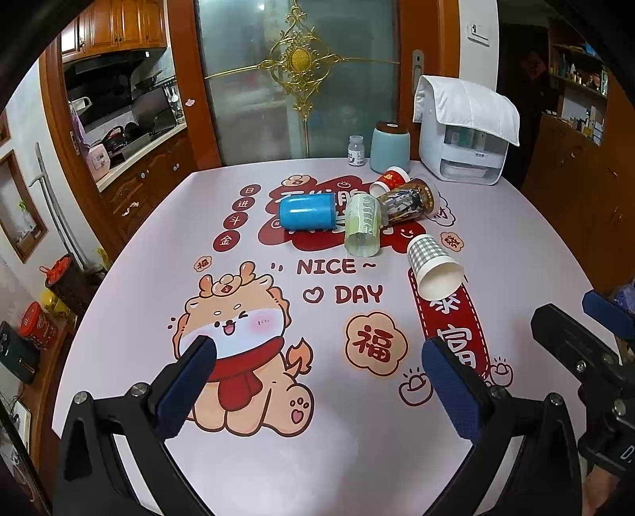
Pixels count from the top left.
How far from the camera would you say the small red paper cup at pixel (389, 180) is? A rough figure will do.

Close to 0.48 m.

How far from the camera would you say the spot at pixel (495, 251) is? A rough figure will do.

Close to 0.40 m.

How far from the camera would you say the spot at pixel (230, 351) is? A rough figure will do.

Close to 0.30 m.

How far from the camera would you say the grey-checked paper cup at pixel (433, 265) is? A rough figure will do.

Close to 0.29 m.

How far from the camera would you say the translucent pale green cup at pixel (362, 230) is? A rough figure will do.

Close to 0.37 m.

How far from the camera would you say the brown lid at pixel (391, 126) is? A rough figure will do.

Close to 0.54 m.

